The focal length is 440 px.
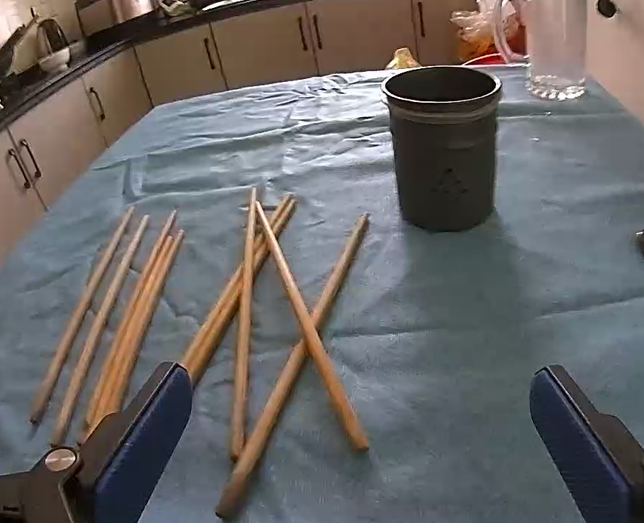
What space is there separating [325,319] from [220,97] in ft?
1.691

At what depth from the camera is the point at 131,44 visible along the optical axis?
1.487 metres

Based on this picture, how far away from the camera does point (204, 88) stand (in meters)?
1.611

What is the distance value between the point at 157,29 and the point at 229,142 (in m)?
1.349

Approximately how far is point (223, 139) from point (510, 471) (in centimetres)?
47.0

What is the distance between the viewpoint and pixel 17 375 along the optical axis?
10.54 inches

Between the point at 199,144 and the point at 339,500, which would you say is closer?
the point at 339,500

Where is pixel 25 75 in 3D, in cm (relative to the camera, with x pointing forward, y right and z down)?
(132.1, -117.8, -70.0)

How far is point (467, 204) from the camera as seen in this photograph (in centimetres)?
29.2

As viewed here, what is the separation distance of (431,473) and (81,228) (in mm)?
407

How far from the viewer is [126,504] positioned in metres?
0.073

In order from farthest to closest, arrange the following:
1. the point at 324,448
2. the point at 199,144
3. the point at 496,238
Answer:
the point at 199,144 > the point at 496,238 > the point at 324,448

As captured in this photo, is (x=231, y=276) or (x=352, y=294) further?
(x=231, y=276)

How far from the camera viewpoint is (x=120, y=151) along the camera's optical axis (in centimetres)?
56.5

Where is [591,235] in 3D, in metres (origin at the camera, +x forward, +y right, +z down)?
(0.273, 0.191, -0.017)

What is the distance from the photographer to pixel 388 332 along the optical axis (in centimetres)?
24.8

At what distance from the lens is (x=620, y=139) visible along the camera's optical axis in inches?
14.32

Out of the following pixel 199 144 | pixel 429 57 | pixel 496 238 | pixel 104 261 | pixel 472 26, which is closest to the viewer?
pixel 496 238

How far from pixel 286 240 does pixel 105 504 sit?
0.905ft

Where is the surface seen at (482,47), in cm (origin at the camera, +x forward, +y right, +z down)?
(114.2, 47.2, -64.1)

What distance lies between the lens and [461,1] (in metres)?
1.255

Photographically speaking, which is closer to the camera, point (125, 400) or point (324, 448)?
point (324, 448)

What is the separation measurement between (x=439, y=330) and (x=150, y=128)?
54.6cm
